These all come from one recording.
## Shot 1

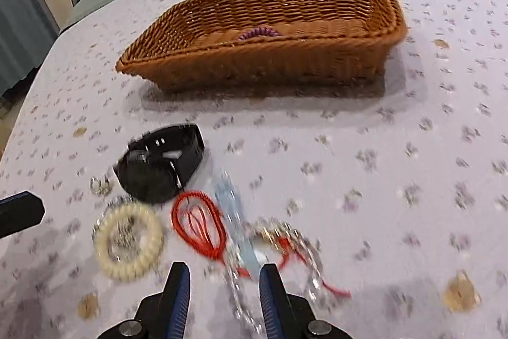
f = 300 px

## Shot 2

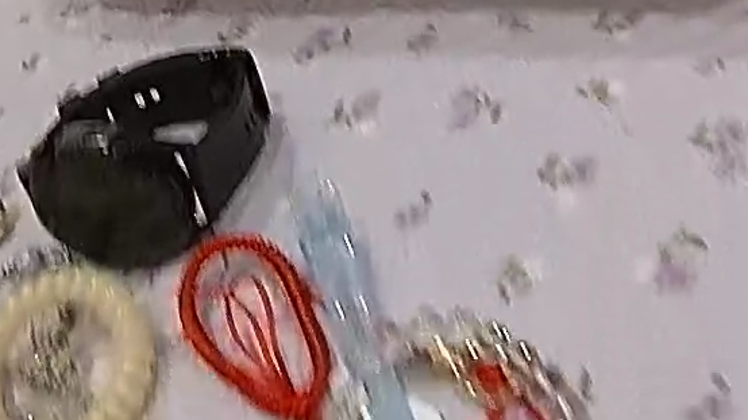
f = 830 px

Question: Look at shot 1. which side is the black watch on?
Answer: left

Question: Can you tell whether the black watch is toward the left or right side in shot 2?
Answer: left

